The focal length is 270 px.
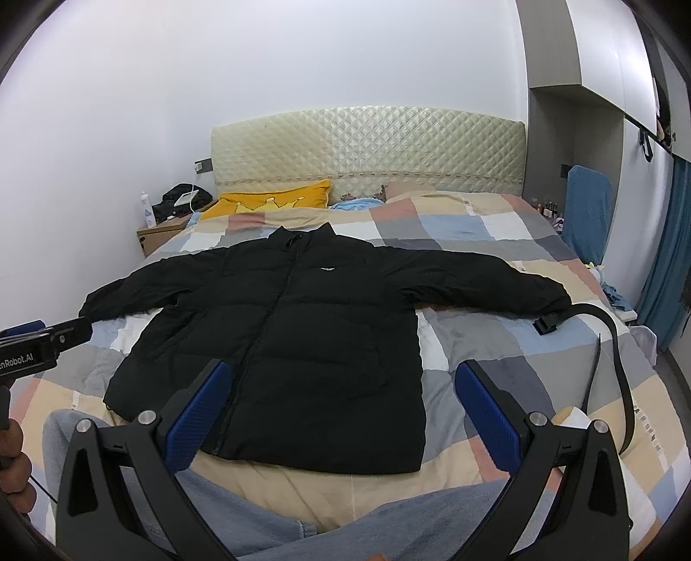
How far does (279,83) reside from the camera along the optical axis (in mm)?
1125

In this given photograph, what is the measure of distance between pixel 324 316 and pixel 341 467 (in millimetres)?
282

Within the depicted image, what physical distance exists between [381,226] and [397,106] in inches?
27.28

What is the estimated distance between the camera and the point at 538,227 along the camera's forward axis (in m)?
0.878

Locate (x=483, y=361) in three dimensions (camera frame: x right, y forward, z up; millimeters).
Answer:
(263, 433, -143)

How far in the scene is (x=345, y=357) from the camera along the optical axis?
40.7cm

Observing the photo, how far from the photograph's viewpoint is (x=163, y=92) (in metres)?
1.126

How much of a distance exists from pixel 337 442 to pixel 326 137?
1327 millimetres

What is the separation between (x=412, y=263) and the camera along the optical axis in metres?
0.637

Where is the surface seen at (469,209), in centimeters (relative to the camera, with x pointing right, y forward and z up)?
(52.7, 98.4, 31.4)

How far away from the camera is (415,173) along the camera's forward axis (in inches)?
48.64

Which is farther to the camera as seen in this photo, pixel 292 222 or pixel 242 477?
pixel 292 222

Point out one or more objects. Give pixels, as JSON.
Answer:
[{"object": "black belt", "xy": [617, 349]}]

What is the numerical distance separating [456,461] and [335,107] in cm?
145.1

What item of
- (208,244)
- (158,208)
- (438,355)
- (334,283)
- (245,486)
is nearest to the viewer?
(245,486)

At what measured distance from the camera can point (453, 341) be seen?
18.83 inches

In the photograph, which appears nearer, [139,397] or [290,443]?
[290,443]

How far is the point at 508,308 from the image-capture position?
0.517 metres
